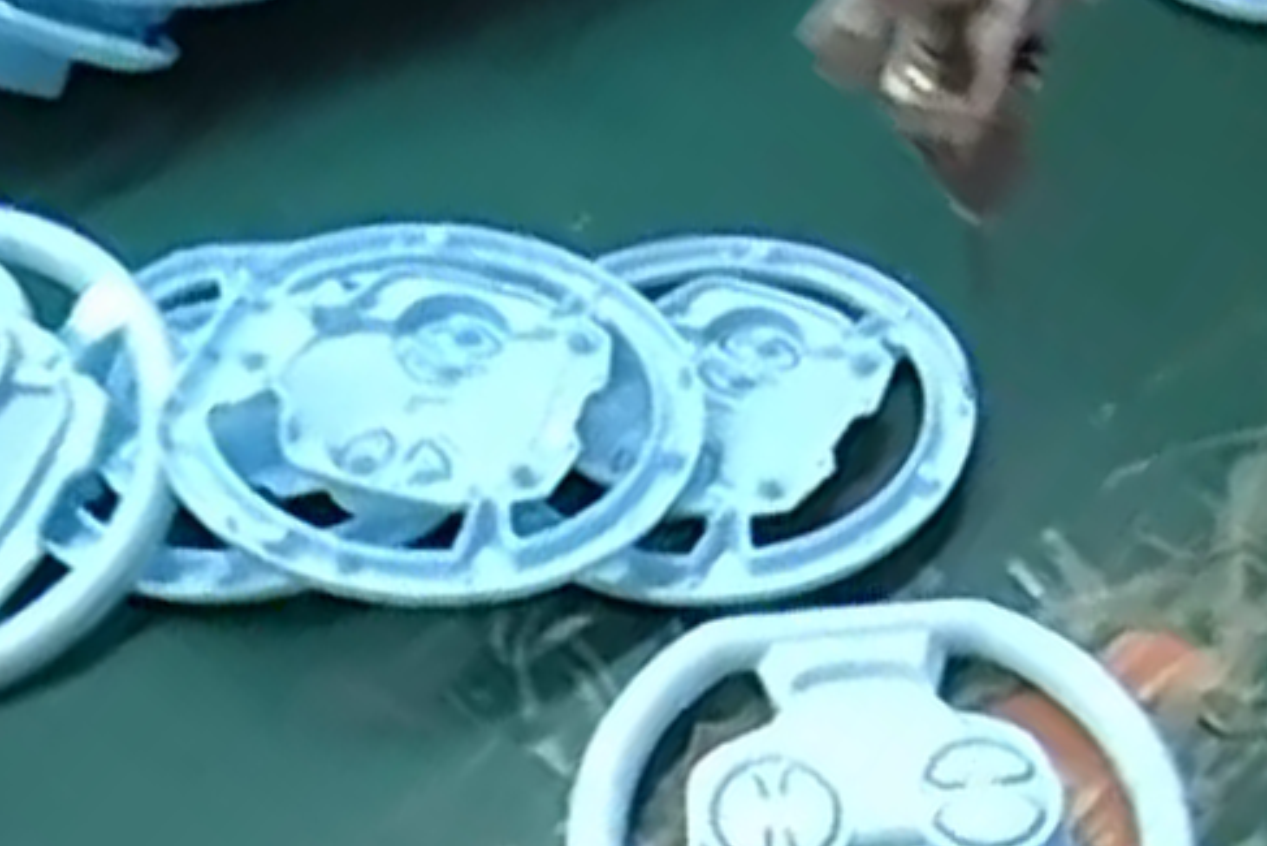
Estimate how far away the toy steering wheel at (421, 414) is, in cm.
40.7
